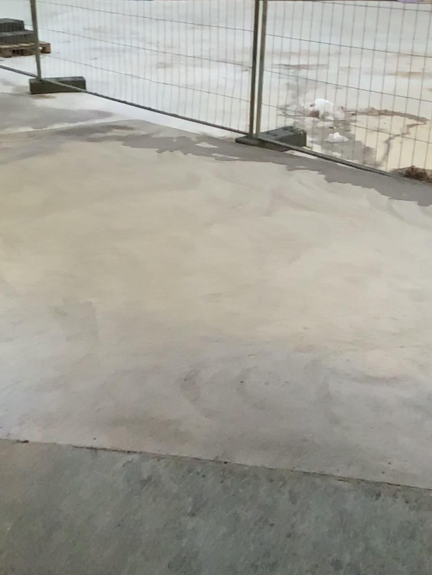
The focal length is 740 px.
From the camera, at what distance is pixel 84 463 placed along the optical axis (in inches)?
86.6

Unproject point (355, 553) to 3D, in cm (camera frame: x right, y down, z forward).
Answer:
(34, 65, 190)

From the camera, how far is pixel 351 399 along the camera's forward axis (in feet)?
8.45

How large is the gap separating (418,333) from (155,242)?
1582 millimetres

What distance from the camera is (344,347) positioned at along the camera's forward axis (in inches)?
116

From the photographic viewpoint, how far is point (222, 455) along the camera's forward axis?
225cm

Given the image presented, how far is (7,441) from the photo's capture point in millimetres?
2282

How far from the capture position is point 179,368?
2.76 m

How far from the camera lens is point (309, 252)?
12.8 ft

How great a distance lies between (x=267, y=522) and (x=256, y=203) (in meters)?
2.96

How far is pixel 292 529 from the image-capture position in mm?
1972

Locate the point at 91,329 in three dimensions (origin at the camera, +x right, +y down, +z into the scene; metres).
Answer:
(-0.51, 0.17, 3.06)

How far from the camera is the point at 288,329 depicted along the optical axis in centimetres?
308

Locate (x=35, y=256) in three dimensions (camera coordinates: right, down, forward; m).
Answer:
(-0.94, -0.16, 3.86)
